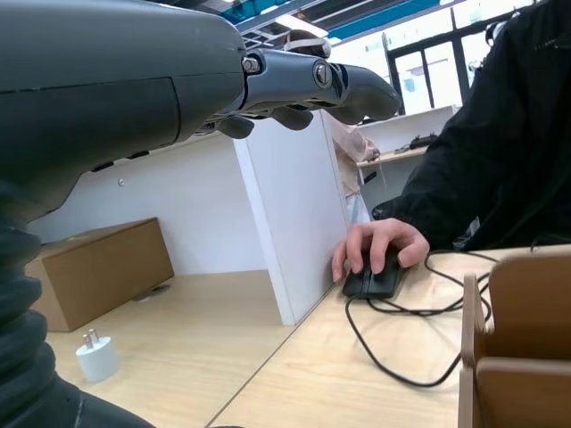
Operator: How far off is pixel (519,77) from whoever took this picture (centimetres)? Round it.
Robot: 66 centimetres
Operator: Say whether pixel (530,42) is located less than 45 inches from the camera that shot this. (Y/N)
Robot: Y
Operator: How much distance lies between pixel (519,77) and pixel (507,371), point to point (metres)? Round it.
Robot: 0.72 metres
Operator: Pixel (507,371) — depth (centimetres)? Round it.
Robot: 9 centimetres
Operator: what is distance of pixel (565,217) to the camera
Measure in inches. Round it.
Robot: 27 inches
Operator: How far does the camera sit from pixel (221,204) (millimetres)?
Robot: 705 millimetres
